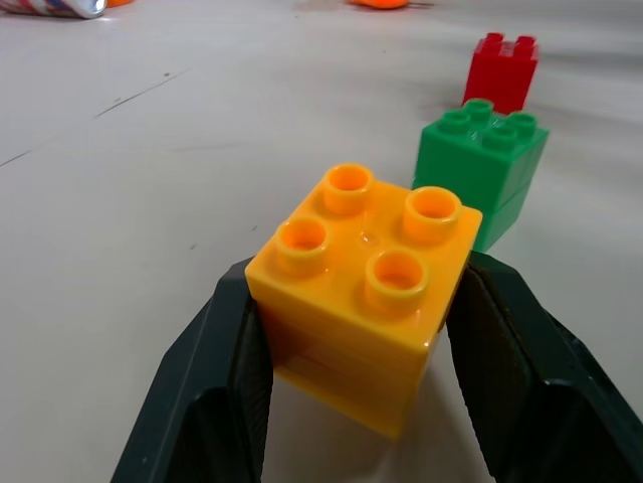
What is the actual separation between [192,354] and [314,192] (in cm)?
4.0

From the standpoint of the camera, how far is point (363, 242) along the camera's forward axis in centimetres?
7.6

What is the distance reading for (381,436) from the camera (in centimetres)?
8.5

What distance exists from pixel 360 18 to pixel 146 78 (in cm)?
25.2

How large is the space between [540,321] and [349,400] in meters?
0.041

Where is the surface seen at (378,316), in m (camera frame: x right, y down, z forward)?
(0.009, 0.012, 0.065)

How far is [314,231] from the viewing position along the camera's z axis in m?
0.075

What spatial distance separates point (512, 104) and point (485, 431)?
18.3cm

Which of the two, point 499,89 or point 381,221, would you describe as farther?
point 499,89

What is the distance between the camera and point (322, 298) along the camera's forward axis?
6.8cm

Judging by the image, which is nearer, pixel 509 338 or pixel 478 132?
pixel 509 338

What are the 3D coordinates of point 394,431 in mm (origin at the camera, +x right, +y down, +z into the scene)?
(15, 40, 83)

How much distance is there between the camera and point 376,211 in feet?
0.267

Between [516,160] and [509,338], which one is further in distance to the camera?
[516,160]

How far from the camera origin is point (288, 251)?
0.068 metres

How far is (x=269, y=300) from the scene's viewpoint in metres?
0.072

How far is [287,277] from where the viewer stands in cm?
7.0

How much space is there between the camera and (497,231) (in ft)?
0.457

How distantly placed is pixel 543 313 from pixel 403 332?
26 mm

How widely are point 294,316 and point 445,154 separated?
8.4 cm

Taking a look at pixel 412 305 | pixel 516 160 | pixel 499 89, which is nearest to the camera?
pixel 412 305

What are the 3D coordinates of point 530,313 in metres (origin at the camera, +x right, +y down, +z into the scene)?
(0.037, 0.013, 0.069)

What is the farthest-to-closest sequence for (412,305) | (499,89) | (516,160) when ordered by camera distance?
1. (499,89)
2. (516,160)
3. (412,305)
